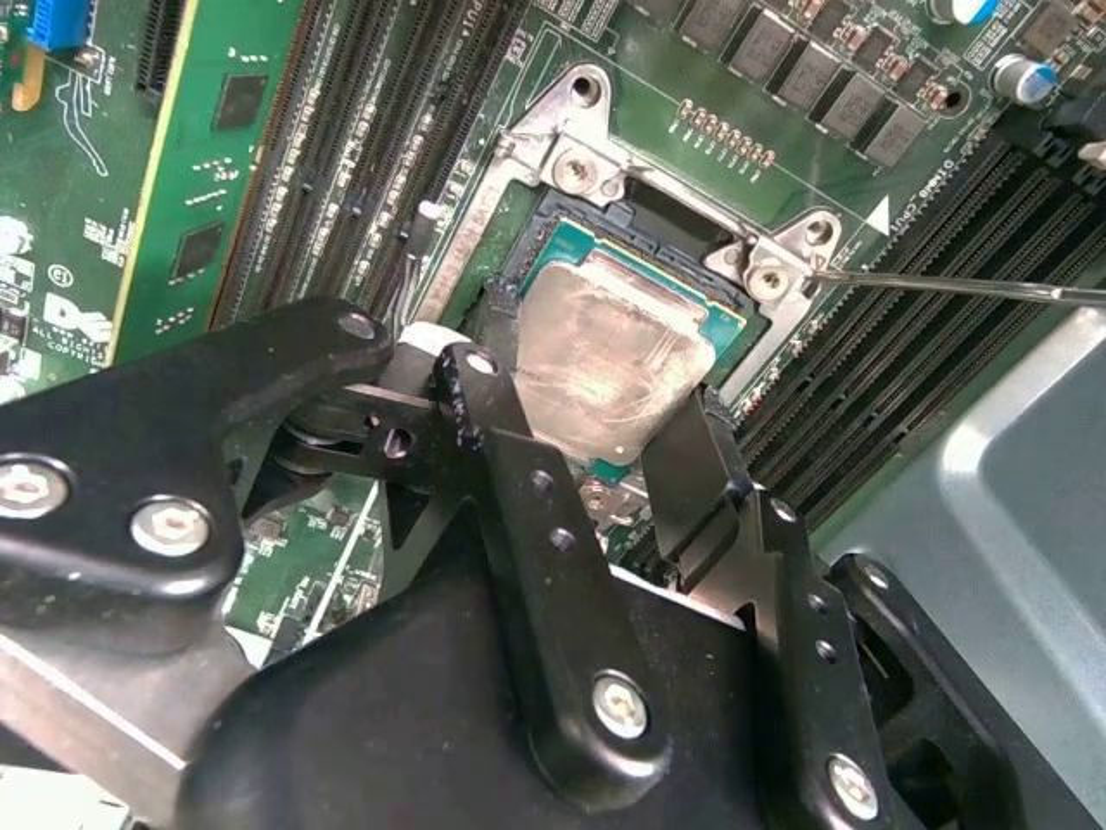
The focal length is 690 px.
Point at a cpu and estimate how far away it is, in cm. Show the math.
Location: (609, 348)
Edge pixels: (520, 289), (676, 402)
Apparent span = sqrt((676 - 520)^2 + (402 - 289)^2) = 193 px
Physical span ≈ 4.1 cm
Depth = focal length * physical span / apparent span = 690 * 4.1 / 193 = 14.7 cm
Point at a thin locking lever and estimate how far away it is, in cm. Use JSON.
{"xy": [970, 291], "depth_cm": 11.0}
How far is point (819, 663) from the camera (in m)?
0.082
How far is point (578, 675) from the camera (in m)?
0.063
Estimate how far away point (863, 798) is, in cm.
6.6
